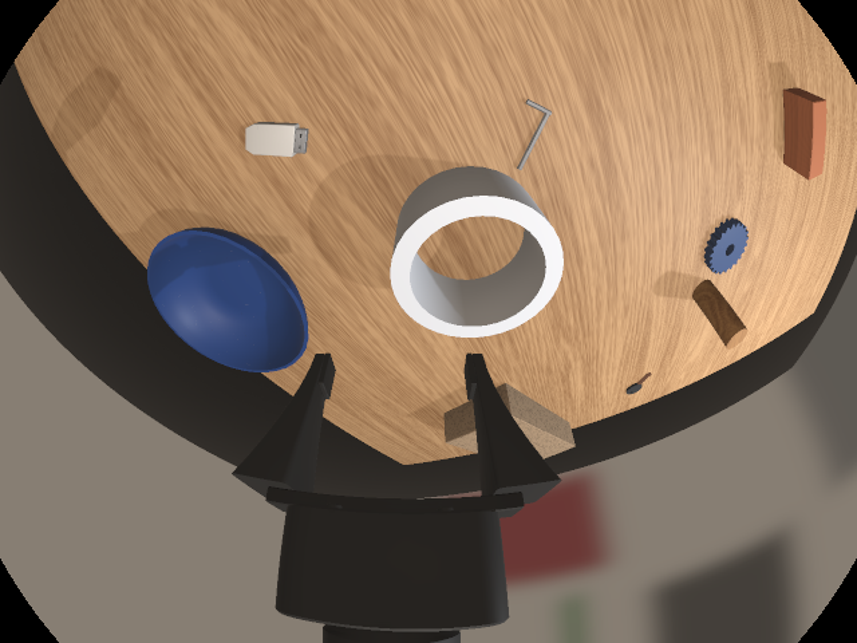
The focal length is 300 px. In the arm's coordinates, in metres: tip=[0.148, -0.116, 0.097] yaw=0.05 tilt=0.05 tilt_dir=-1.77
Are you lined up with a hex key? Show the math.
Hex key: at (537, 131)
Spot straight below the gripper: (403, 294)
Offset right in the picture ≈ 0.075 m
Offset up in the picture ≈ 0.087 m
Picture right, in the arm's axes = (cos(yaw), sin(yaw)) = (cos(0.05), sin(0.05)) = (0.999, 0.050)
Picture up, in the arm's axes = (-sin(yaw), cos(yaw)) = (-0.050, 0.999)
Move = offset right × picture right + offset up × picture up = 0.075 × (0.999, 0.050) + 0.087 × (-0.050, 0.999) = (0.071, 0.091) m
Goal = tip + move = (0.148, -0.116) + (0.071, 0.091) = (0.219, -0.025) m
Length of the move = √(0.071² + 0.091²) = 0.115 m
Lined up (within 0.02 m)? 0.115 ≥ 0.02, so no
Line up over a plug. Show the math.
Plug: at (276, 138)
Spot straight below the gripper: (403, 294)
Offset right in the picture ≈ -0.074 m
Offset up in the picture ≈ 0.086 m
Picture right, in the arm's axes = (cos(yaw), sin(yaw)) = (cos(0.05), sin(0.05)) = (0.999, 0.050)
Picture up, in the arm's axes = (-sin(yaw), cos(yaw)) = (-0.050, 0.999)
Move = offset right × picture right + offset up × picture up = -0.074 × (0.999, 0.050) + 0.086 × (-0.050, 0.999) = (-0.078, 0.082) m
Goal = tip + move = (0.148, -0.116) + (-0.078, 0.082) = (0.070, -0.034) m
Length of the move = √((-0.078)² + 0.082²) = 0.113 m
Already lined up (within 0.02 m)? 0.113 ≥ 0.02, so no
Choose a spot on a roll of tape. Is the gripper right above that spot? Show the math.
Roll of tape: at (490, 292)
Spot straight below the gripper: (403, 294)
Offset right in the picture ≈ 0.058 m
Offset up in the picture ≈ -0.022 m
Picture right, in the arm's axes = (cos(yaw), sin(yaw)) = (cos(0.05), sin(0.05)) = (0.999, 0.050)
Picture up, in the arm's axes = (-sin(yaw), cos(yaw)) = (-0.050, 0.999)
Move = offset right × picture right + offset up × picture up = 0.058 × (0.999, 0.050) + (-0.022) × (-0.050, 0.999) = (0.059, -0.019) m
Goal = tip + move = (0.148, -0.116) + (0.059, -0.019) = (0.207, -0.135) m
Length of the move = √(0.059² + (-0.019)²) = 0.062 m
Lined up (within 0.02 m)? 0.062 ≥ 0.02, so no
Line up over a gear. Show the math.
Gear: at (721, 241)
Spot straight below the gripper: (403, 294)
Offset right in the picture ≈ 0.272 m
Offset up in the picture ≈ 0.041 m
Picture right, in the arm's axes = (cos(yaw), sin(yaw)) = (cos(0.05), sin(0.05)) = (0.999, 0.050)
Picture up, in the arm's axes = (-sin(yaw), cos(yaw)) = (-0.050, 0.999)
Move = offset right × picture right + offset up × picture up = 0.272 × (0.999, 0.050) + 0.041 × (-0.050, 0.999) = (0.270, 0.055) m
Goal = tip + move = (0.148, -0.116) + (0.270, 0.055) = (0.418, -0.061) m
Length of the move = √(0.270² + 0.055²) = 0.276 m
Already lined up (within 0.02 m)? 0.276 ≥ 0.02, so no
